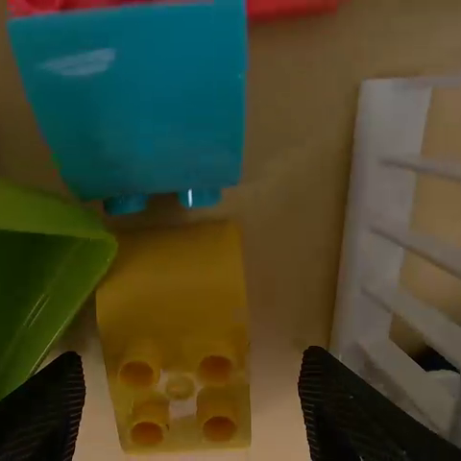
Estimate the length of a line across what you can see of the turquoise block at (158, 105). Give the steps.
Actual span ≈ 3.3 cm
Endpoints: (35, 116), (245, 99)
Apparent span = √((245 − 35)² + (116 − 99)²) = 211 px
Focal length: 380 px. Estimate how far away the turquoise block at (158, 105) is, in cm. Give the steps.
Depth = focal length × actual span / apparent span = 380 × 3.3 / 211 = 5.9 cm
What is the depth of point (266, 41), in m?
0.080
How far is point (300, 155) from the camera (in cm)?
8.9
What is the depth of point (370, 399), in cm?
6.6
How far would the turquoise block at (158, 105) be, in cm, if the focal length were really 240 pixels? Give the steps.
Depth = focal length × actual span / apparent span = 240 × 3.3 / 211 = 3.8 cm
